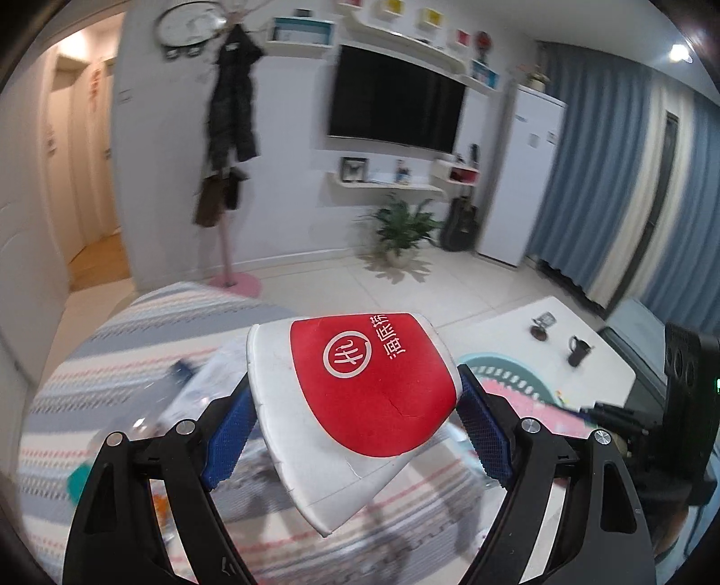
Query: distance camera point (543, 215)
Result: approximately 2.19 meters
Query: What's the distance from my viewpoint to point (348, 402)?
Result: approximately 0.09 meters
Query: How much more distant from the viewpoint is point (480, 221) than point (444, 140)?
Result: approximately 0.64 meters
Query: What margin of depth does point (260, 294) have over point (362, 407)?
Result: approximately 1.50 meters
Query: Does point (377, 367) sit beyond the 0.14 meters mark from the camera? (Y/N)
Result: N
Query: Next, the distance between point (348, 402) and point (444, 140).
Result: approximately 2.24 meters
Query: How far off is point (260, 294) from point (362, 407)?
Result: approximately 1.62 meters
